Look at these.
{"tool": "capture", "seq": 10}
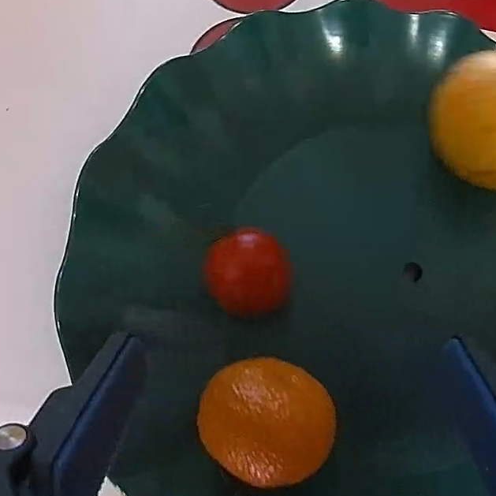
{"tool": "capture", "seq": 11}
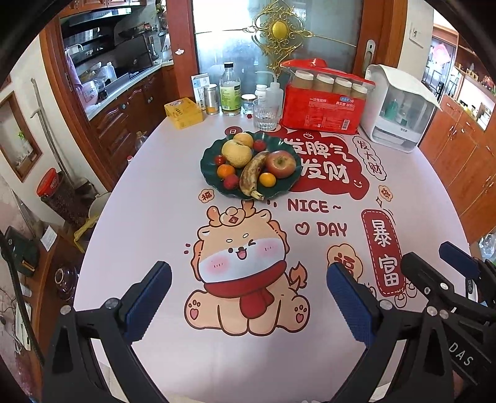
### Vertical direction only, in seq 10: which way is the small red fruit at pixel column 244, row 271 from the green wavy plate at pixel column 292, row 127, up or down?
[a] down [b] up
a

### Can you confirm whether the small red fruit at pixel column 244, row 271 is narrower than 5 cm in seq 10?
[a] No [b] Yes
b

